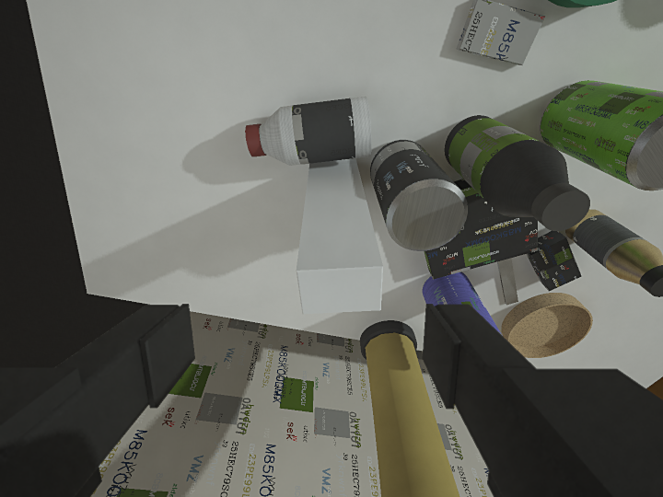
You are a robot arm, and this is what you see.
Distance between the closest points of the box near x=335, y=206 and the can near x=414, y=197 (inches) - 0.6 inches
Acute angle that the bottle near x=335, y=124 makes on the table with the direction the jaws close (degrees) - 6°
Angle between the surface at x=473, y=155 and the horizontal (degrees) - 90°
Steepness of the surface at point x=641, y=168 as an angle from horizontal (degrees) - 2°
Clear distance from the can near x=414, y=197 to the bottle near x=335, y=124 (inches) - 0.5 inches
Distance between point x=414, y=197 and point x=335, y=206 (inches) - 2.4 inches
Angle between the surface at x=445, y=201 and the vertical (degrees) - 90°
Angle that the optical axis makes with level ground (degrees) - 56°
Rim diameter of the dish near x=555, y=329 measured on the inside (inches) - 4.6 inches
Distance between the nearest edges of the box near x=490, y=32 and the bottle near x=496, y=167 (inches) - 1.9 inches
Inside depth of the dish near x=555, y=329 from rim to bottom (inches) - 0.8 inches
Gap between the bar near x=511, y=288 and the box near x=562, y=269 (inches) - 0.7 inches
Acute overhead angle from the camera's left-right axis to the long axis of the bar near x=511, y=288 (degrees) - 66°
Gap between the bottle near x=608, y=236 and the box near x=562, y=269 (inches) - 0.3 inches
